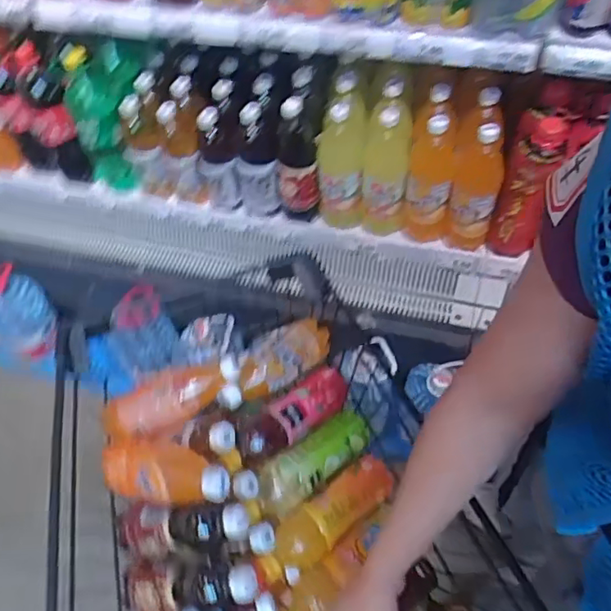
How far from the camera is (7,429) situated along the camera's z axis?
167.2cm

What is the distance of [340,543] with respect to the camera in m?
0.70

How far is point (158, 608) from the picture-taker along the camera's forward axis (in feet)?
2.24

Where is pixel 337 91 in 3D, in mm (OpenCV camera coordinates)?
(60, -396, 1076)

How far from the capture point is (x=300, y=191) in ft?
3.82

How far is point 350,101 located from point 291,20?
0.534 ft

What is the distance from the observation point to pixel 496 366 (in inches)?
17.66

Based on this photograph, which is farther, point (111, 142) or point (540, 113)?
point (111, 142)

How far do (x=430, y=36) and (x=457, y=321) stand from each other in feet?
1.77

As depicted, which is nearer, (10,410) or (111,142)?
(111,142)

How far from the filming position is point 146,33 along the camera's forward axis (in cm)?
106.1

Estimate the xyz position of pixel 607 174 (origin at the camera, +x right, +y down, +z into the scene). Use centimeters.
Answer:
(13.0, -5.7, 25.1)

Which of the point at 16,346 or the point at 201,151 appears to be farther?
the point at 16,346

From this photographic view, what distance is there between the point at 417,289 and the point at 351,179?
26.1 cm

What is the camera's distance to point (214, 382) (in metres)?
0.79

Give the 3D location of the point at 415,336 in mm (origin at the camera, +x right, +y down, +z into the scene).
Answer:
(224, 62, 1184)

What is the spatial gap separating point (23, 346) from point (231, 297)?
64.2cm

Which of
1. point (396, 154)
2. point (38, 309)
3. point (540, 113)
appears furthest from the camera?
point (38, 309)

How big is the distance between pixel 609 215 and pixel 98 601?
4.487 feet

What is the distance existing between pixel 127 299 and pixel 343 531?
0.69 m

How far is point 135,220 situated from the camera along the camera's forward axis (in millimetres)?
1317

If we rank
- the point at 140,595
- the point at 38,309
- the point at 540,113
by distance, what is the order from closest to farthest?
1. the point at 140,595
2. the point at 540,113
3. the point at 38,309

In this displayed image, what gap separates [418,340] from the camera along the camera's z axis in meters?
1.19
